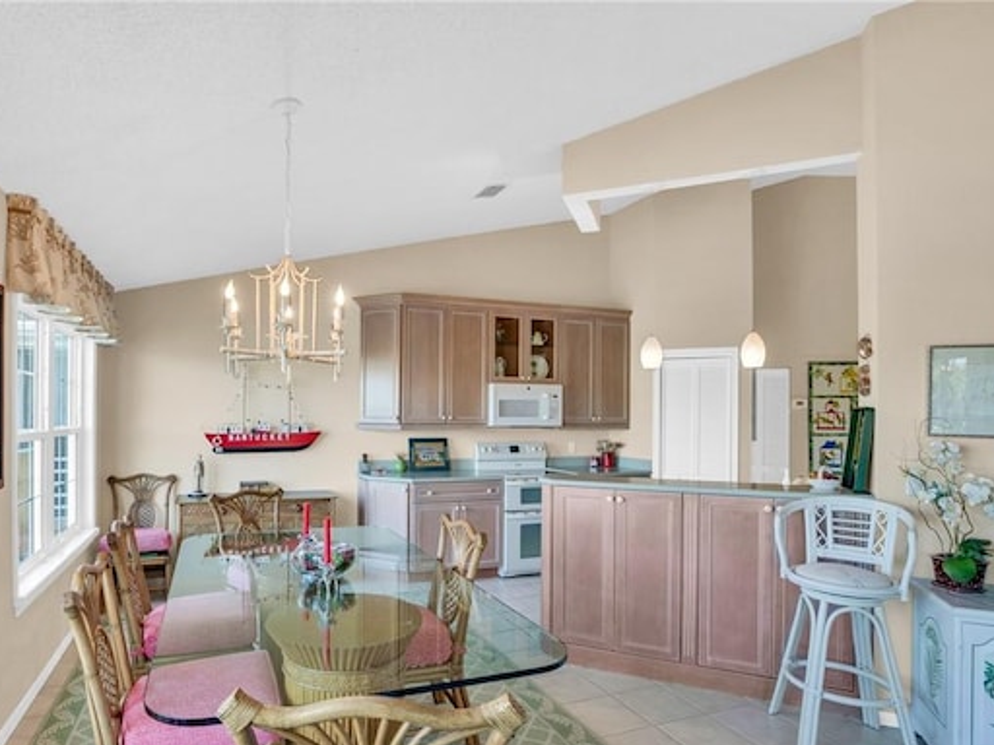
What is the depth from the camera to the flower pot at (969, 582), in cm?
263.7
